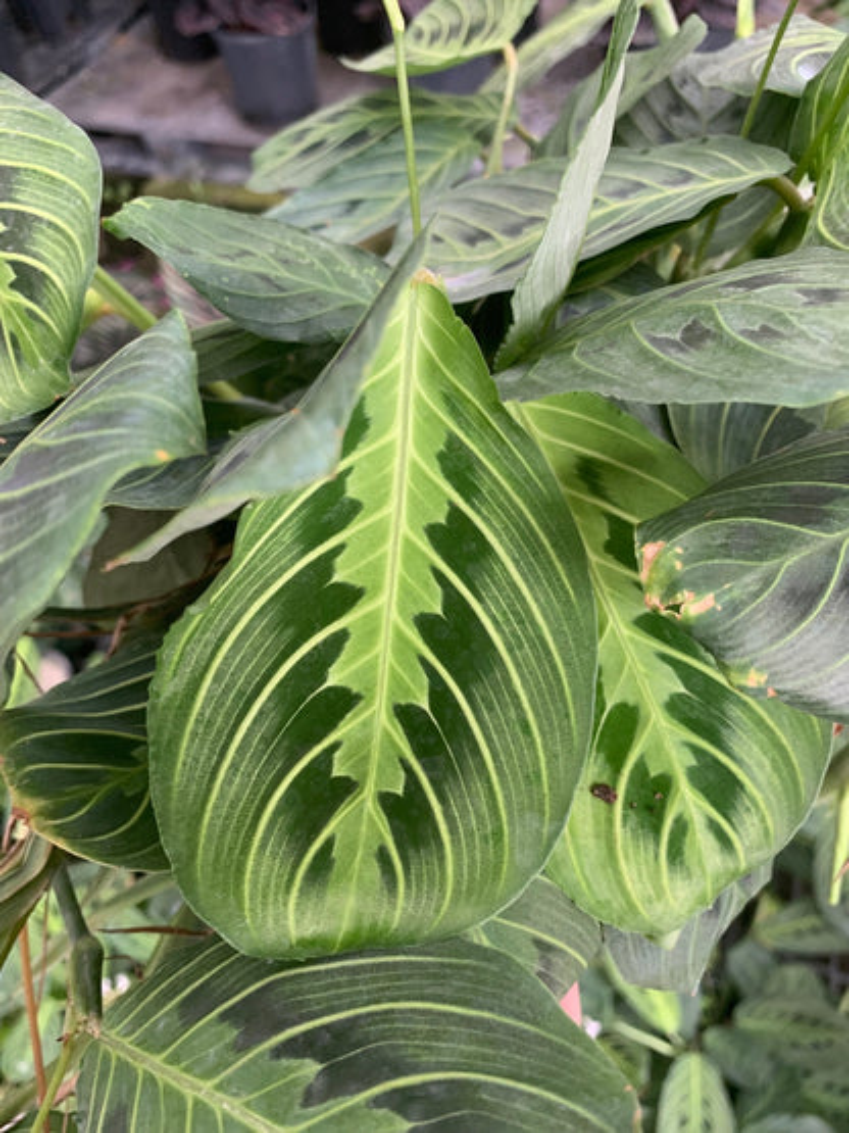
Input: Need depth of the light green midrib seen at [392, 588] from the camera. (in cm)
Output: 32 cm
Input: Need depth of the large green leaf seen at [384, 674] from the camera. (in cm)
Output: 32 cm
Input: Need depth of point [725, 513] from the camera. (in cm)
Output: 32 cm
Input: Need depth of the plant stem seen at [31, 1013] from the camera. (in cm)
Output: 38 cm
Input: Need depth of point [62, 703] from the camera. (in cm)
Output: 38 cm
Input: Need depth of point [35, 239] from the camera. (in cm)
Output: 34 cm
